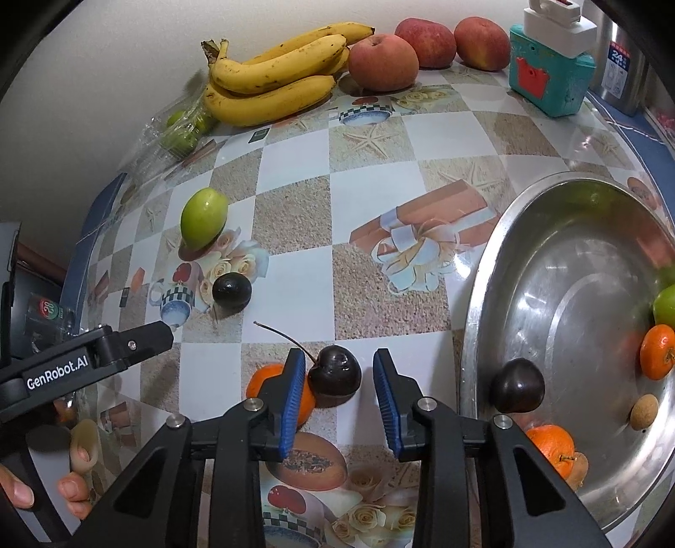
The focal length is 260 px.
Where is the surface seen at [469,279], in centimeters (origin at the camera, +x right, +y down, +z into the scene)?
(7.7, -0.6, 13.6)

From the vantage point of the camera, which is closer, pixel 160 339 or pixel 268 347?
pixel 160 339

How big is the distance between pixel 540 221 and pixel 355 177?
132 mm

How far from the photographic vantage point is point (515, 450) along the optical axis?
0.05m

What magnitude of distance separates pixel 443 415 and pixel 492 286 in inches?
2.62

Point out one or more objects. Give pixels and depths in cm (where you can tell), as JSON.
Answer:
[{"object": "orange", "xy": [258, 380]}, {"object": "dark plum", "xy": [517, 386], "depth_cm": 9.4}, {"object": "small tan round fruit", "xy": [643, 411]}, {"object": "dark stemmed cherry", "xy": [336, 371], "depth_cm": 12.4}]

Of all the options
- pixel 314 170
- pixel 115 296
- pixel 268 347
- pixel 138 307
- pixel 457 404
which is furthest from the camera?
pixel 115 296

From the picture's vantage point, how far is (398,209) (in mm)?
161

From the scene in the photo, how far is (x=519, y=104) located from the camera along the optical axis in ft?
0.53

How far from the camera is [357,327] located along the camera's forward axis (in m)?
0.15

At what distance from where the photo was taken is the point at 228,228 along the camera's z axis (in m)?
0.21

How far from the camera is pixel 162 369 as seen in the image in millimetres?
185

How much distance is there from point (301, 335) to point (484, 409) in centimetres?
11.3

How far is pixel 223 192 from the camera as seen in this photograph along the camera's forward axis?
8.73 inches

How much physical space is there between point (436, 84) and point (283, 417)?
1.032ft

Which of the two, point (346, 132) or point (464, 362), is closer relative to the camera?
point (464, 362)

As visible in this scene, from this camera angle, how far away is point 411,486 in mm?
110

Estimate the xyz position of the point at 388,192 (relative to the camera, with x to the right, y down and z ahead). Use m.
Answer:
(0.036, -0.067, 0.167)
